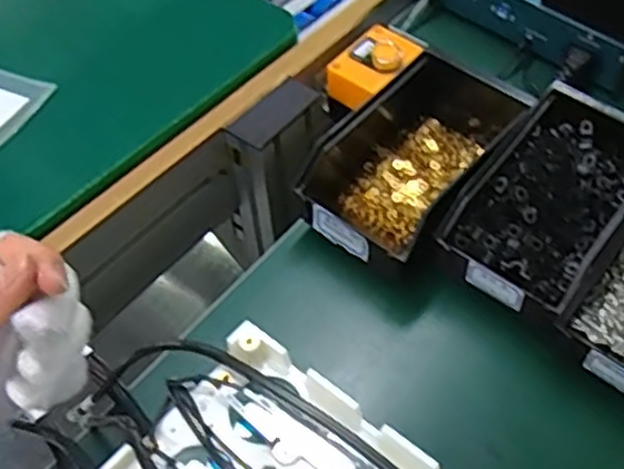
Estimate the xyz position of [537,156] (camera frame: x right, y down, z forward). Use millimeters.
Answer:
(170, -59, 535)

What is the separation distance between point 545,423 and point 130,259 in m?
0.343

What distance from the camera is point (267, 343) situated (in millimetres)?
341

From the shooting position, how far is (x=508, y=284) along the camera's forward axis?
49.3 centimetres

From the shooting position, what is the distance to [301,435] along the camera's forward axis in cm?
32.8

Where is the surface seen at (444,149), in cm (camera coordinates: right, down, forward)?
(11.1, -7.1, 60.1)

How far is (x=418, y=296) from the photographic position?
53.0cm

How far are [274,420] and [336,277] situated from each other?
0.722 feet

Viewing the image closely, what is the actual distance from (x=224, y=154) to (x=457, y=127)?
0.656 feet

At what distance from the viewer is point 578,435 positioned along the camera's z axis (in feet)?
1.536

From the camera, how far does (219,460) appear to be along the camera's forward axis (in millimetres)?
317

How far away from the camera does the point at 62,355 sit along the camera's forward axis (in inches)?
12.94

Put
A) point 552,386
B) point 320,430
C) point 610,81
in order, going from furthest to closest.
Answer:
point 610,81 → point 552,386 → point 320,430

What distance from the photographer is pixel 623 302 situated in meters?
0.481

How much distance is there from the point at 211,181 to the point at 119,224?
9.4 cm

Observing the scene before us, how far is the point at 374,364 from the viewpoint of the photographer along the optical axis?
53.1 cm

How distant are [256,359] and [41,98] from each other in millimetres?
350

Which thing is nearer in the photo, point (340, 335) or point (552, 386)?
point (552, 386)

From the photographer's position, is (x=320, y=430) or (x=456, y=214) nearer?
(x=320, y=430)

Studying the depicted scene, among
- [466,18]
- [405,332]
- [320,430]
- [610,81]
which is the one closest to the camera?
[320,430]

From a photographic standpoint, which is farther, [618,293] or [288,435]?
[618,293]

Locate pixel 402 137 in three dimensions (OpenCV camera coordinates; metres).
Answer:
(0.077, -0.083, 0.617)

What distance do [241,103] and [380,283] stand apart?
200mm
